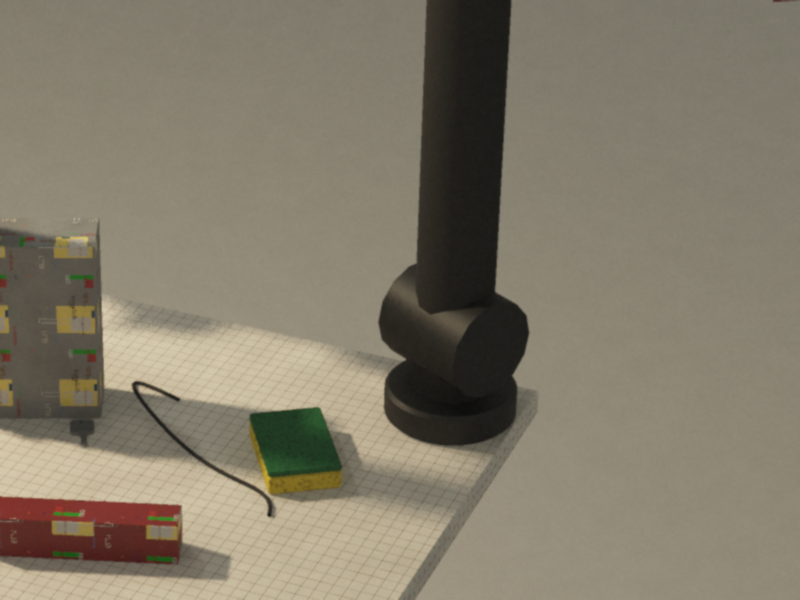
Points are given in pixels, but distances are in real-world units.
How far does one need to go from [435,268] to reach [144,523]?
0.396 meters

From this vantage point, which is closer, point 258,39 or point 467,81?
point 467,81

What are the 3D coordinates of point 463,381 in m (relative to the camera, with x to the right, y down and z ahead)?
(0.064, 0.082, 2.652)

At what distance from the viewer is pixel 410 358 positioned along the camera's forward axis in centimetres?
269.6

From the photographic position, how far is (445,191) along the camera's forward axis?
8.468 ft

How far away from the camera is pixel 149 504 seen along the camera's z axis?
8.224ft

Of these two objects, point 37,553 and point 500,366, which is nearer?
point 37,553

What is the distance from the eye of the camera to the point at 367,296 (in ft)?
15.718

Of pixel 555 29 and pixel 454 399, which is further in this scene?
pixel 555 29

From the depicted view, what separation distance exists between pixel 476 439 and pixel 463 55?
0.418 meters

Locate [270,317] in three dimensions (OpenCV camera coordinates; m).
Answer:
(-0.232, 0.031, 4.715)

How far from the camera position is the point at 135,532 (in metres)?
2.480

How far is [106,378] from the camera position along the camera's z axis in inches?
109.76

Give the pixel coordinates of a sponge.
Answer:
(295, 450)

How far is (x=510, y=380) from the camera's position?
2740mm

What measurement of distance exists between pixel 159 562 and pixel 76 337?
29.1 centimetres

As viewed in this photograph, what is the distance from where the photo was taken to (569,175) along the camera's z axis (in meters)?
5.239

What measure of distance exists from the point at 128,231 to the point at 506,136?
0.860 m
